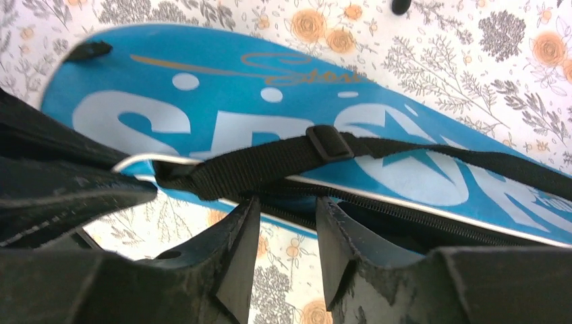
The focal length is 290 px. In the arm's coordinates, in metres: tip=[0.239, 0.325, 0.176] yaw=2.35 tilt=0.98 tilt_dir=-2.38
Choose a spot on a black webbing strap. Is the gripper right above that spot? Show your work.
Black webbing strap: at (235, 172)
Where the gripper would land: (287, 201)
Gap right in the image ≈ -0.023 m
Gap up in the image ≈ 0.013 m
Image right, in the arm's axes = (cos(yaw), sin(yaw)) = (cos(2.35), sin(2.35)) = (-0.703, 0.711)
Image up, in the arm's axes = (-sin(yaw), cos(yaw)) = (-0.711, -0.703)
Move = gap right · image right + gap up · image up = -0.023 · (-0.703, 0.711) + 0.013 · (-0.711, -0.703) = (0.007, -0.025) m
Target = tip + move = (0.239, 0.325) + (0.007, -0.025) = (0.246, 0.300) m
Length of the move = √(0.007² + (-0.025)²) = 0.026 m
Lined up (within 0.02 m)? 0.026 ≥ 0.02, so no
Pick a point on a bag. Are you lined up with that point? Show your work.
Bag: at (247, 121)
Where the gripper would land: (287, 201)
Gap right in the image ≈ -0.027 m
Gap up in the image ≈ 0.056 m
Image right, in the arm's axes = (cos(yaw), sin(yaw)) = (cos(2.35), sin(2.35)) = (-0.703, 0.711)
Image up, in the arm's axes = (-sin(yaw), cos(yaw)) = (-0.711, -0.703)
Move = gap right · image right + gap up · image up = -0.027 · (-0.703, 0.711) + 0.056 · (-0.711, -0.703) = (-0.021, -0.059) m
Target = tip + move = (0.239, 0.325) + (-0.021, -0.059) = (0.218, 0.266) m
Length of the move = √((-0.021)² + (-0.059)²) = 0.063 m
Lined up (within 0.02 m)? 0.063 ≥ 0.02, so no
